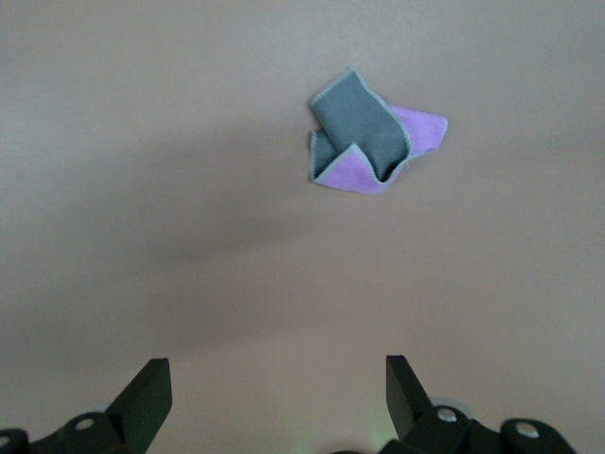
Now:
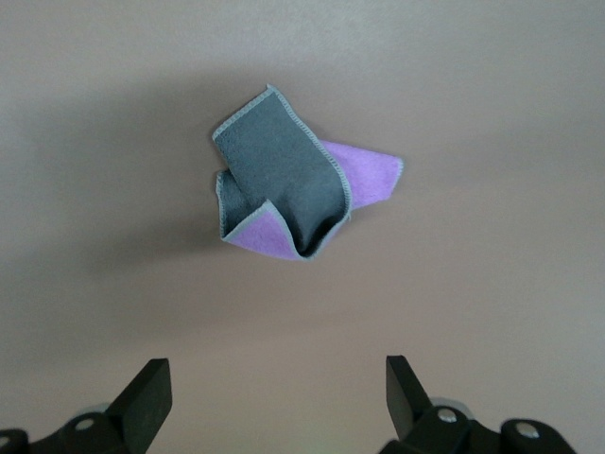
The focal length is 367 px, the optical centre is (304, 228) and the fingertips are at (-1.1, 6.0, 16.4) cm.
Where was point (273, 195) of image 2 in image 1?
[356, 141]
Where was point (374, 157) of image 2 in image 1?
[426, 116]
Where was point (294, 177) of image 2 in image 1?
[370, 129]
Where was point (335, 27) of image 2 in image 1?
[397, 24]
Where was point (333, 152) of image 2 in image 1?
[396, 113]
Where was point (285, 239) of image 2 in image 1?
[366, 170]
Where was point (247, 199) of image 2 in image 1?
[335, 147]
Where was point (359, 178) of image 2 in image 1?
[416, 132]
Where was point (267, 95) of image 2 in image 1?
[349, 72]
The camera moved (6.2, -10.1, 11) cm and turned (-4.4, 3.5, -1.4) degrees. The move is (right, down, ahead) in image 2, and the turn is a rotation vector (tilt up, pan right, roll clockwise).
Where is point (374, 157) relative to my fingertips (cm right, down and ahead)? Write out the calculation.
In image 1: (426, 116)
Lens distortion: small
Without the rotation = (426, 116) rotated by (4.4, -3.5, 1.4) degrees = (407, 90)
Shift in y = 90 − 157 = -67 px
Pixels from centre = 90 − 228 = -138 px
Depth = (focal length × move down − pixels from centre × move ahead) / shift = (367 × (-10.1) − (-138) × 11) / (-67) = (-3706.7 − (-1518)) / (-67) = -2188.7 / (-67) = 32.7 cm
Right of the camera = (x − centre x) × depth / focal length = (374 − 304) × 32.7 / 367 = 6.2 cm
Down from the camera = (y − centre y) × depth / focal length = (157 − 228) × 32.7 / 367 = -6.3 cm
From the fingertips = (right, down, depth) − fingertips = (6.2, -6.3, 32.7) − (-1.1, 6.0, 16.4) = (7.3, -12.3, 16.3) cm
Between the fingers? no
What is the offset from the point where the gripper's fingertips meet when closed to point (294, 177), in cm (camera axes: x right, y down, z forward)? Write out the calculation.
In image 1: (370, 129)
Lens distortion: small
Without the rotation = (370, 129) rotated by (4.4, -3.5, 1.4) degrees = (351, 101)
Shift in y = 101 − 177 = -76 px
Pixels from centre = 101 − 228 = -127 px
Depth = (focal length × move down − pixels from centre × move ahead) / shift = (367 × (-10.1) − (-127) × 11) / (-76) = (-3706.7 − (-1397)) / (-76) = -2309.7 / (-76) = 30.4 cm
Right of the camera = (x − centre x) × depth / focal length = (294 − 304) × 30.4 / 367 = -0.8 cm
Down from the camera = (y − centre y) × depth / focal length = (177 − 228) × 30.4 / 367 = -4.2 cm
From the fingertips = (right, down, depth) − fingertips = (-0.8, -4.2, 30.4) − (-1.1, 6.0, 16.4) = (0.3, -10.2, 14.0) cm
Between the fingers? no
